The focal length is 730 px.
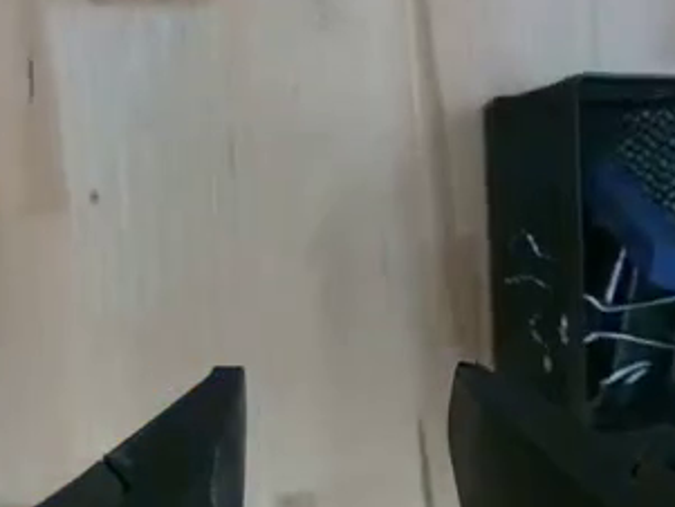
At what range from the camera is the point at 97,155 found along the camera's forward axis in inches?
6.90

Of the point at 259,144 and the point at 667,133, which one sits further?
the point at 667,133

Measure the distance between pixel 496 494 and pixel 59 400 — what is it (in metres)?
0.12

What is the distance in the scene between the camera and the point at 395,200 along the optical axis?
0.21 metres

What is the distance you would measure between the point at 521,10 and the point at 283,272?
4.17 inches

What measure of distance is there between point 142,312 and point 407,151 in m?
0.09

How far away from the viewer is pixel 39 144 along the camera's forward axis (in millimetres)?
170

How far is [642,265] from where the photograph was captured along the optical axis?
194 millimetres

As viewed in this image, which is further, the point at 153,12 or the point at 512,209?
the point at 512,209

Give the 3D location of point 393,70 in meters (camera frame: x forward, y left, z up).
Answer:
(0.205, -0.015, 0.050)

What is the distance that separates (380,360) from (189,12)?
105mm

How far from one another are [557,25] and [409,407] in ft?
0.40

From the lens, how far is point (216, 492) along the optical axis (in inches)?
3.00

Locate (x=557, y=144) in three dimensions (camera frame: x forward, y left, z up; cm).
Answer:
(18.8, -5.5, 2.7)

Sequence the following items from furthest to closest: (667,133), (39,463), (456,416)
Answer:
(667,133) > (39,463) > (456,416)

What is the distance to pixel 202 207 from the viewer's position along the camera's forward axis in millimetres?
185

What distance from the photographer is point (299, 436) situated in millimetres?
195

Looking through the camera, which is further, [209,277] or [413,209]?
[413,209]

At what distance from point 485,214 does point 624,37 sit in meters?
0.07

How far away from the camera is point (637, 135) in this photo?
0.22m

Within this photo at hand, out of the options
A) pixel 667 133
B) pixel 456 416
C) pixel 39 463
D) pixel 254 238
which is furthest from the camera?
pixel 667 133

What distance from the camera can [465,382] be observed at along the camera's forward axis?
0.330 feet

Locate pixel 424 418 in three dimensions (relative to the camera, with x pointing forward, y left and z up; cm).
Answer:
(21.0, -2.5, -4.7)
